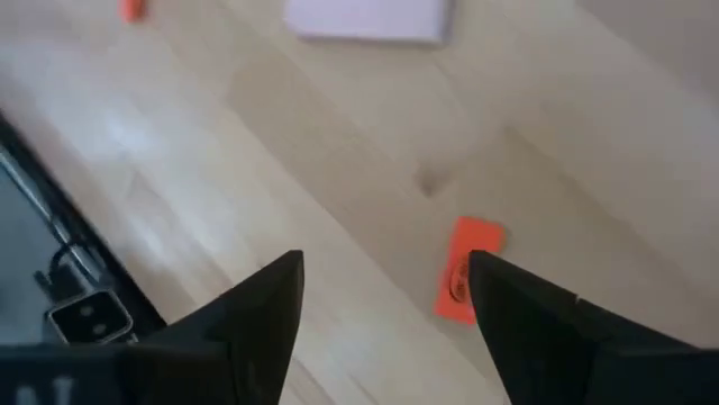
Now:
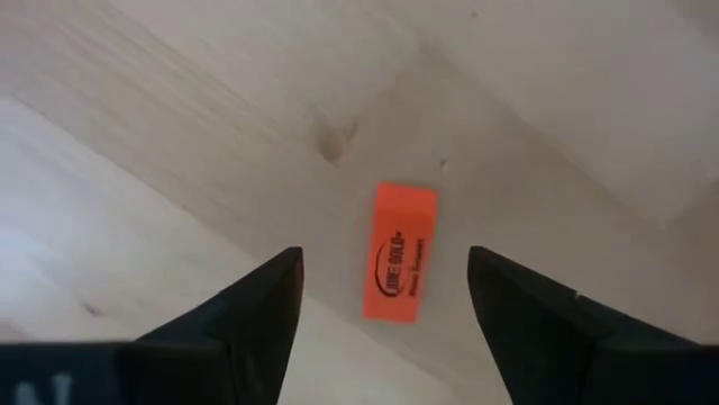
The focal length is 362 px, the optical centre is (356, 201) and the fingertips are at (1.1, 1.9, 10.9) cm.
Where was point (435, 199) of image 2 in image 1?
[500, 232]
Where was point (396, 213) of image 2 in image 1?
[468, 239]
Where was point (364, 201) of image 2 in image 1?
[448, 228]
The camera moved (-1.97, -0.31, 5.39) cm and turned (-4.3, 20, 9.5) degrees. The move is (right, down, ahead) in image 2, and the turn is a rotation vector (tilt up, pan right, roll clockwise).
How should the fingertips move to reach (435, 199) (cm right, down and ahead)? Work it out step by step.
Same point in image 1: (500, 232)
Lens distortion: small
Corrected for the turn = (500, 232) rotated by (4.3, -20, -9.5) degrees = (368, 191)
Parallax in x = 368 - 435 = -67 px
Pixels from centre = 368 - 356 = 12 px
Depth = (focal length * move right - pixels from centre * move ahead) / parallax = (362 * (-1.97) - 12 * 5.39) / (-67) = (-713.14 - 64.68) / (-67) = -777.82 / (-67) = 11.6 cm
Right of the camera = (x - centre x) * depth / focal length = (435 - 356) * 11.6 / 362 = 2.5 cm
Down from the camera = (y - centre y) * depth / focal length = (199 - 201) * 11.6 / 362 = -0.1 cm
Offset = (right, down, depth) - fingertips = (2.5, -0.1, 11.6) - (1.1, 1.9, 10.9) = (1.4, -2.0, 0.7) cm
Between the fingers? maybe
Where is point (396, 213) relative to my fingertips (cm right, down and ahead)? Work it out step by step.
Same point in image 1: (468, 239)
Lens distortion: small
Corrected for the turn = (468, 239) rotated by (4.3, -20, -9.5) degrees = (341, 203)
Parallax in x = 341 - 396 = -55 px
Pixels from centre = 341 - 356 = -15 px
Depth = (focal length * move right - pixels from centre * move ahead) / parallax = (362 * (-1.97) - (-15) * 5.39) / (-55) = (-713.14 - (-80.85)) / (-55) = -632.29 / (-55) = 11.5 cm
Right of the camera = (x - centre x) * depth / focal length = (396 - 356) * 11.5 / 362 = 1.3 cm
Down from the camera = (y - centre y) * depth / focal length = (213 - 201) * 11.5 / 362 = 0.4 cm
Offset = (right, down, depth) - fingertips = (1.3, 0.4, 11.5) - (1.1, 1.9, 10.9) = (0.2, -1.5, 0.6) cm
Between the fingers? maybe
